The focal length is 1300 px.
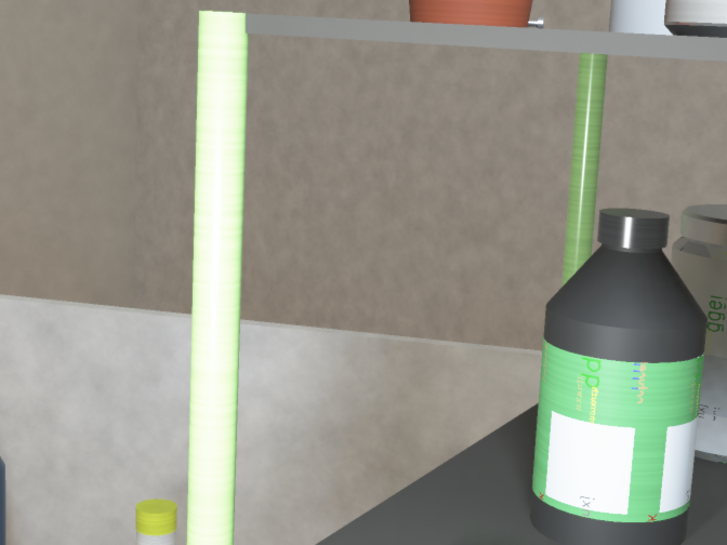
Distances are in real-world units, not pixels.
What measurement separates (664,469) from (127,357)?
1067 mm

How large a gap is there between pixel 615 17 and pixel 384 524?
0.258 metres

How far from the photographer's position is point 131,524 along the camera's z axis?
1.569 m

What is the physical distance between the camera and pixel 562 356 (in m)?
0.549

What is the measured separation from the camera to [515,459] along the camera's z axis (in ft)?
2.190

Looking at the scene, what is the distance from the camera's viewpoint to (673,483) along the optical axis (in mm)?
550

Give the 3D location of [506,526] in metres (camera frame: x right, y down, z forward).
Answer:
(0.064, 0.113, 0.576)

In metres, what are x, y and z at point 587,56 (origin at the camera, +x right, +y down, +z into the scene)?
(0.134, -0.129, 0.771)

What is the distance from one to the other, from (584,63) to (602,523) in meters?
0.324

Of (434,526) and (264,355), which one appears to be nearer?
(434,526)

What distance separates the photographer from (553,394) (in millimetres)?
556

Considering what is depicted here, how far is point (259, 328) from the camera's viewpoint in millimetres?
1485

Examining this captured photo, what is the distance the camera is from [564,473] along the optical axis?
554 millimetres

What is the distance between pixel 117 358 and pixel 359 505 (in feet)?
1.092

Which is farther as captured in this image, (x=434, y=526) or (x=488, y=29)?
(x=434, y=526)

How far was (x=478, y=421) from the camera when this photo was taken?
56.63 inches

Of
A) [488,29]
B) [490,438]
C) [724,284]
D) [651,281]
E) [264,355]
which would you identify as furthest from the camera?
[264,355]
